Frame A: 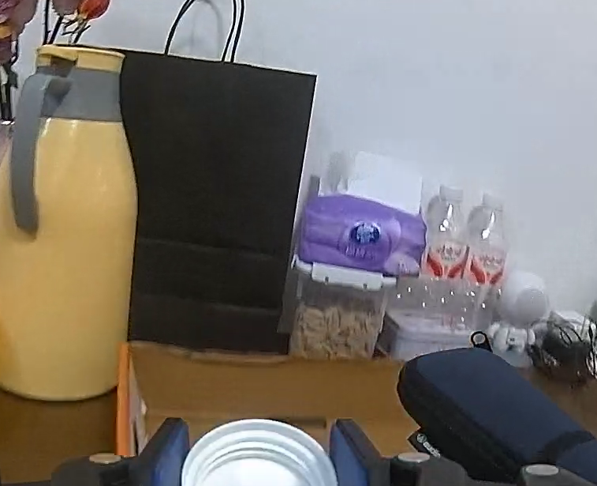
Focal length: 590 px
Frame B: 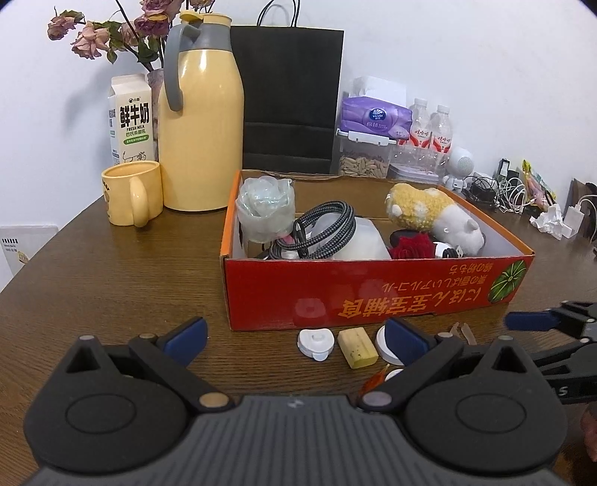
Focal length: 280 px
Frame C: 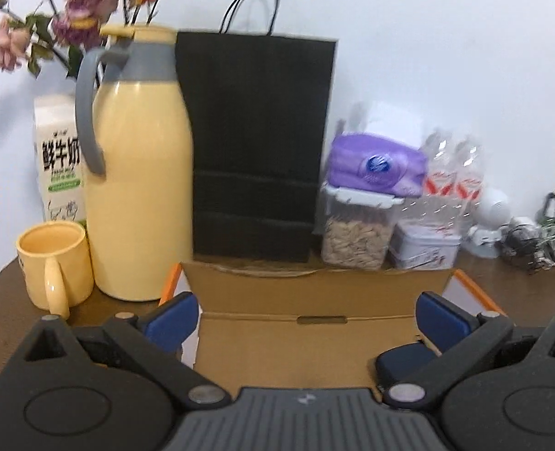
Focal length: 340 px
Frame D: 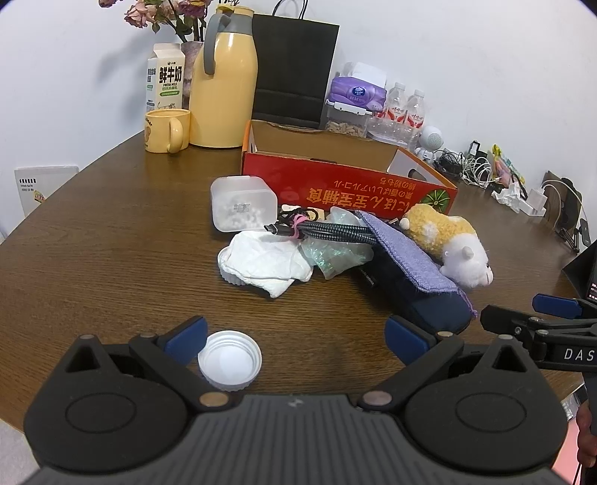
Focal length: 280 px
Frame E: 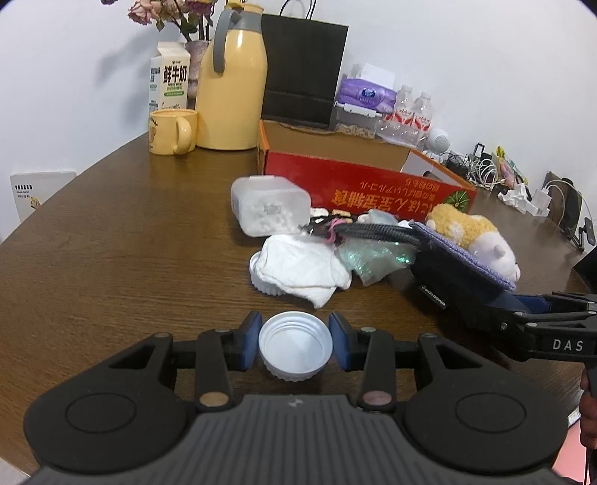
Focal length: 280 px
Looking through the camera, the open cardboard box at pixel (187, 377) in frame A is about 19.4 in away.
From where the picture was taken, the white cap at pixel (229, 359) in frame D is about 6.5 in away.
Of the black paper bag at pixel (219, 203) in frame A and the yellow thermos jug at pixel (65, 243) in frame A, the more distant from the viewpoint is the black paper bag.
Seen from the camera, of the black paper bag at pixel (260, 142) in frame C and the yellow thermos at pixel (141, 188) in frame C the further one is the black paper bag.
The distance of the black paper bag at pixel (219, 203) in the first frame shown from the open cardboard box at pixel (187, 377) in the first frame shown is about 8.3 in.
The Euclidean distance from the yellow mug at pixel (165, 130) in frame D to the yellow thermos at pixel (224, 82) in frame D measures 5.8 in.
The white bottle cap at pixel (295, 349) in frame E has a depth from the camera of 5.0 in.
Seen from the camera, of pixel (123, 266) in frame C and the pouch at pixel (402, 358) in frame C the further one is pixel (123, 266) in frame C.
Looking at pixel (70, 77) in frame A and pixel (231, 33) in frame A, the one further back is pixel (231, 33) in frame A.
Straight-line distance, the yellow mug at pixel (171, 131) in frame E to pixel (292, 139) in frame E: 8.8 in.
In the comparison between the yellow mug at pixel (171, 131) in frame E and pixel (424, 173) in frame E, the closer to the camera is the yellow mug at pixel (171, 131) in frame E.
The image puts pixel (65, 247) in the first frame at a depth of 18.3 in.
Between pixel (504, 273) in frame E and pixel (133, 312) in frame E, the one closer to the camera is pixel (133, 312) in frame E.
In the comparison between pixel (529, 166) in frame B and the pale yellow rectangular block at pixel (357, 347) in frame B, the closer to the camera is the pale yellow rectangular block at pixel (357, 347) in frame B.
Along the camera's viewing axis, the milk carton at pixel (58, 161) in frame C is 15.9 in out.
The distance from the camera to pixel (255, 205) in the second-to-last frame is 10.3 in.
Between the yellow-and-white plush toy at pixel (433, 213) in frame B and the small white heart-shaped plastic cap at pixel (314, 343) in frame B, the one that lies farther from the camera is the yellow-and-white plush toy.
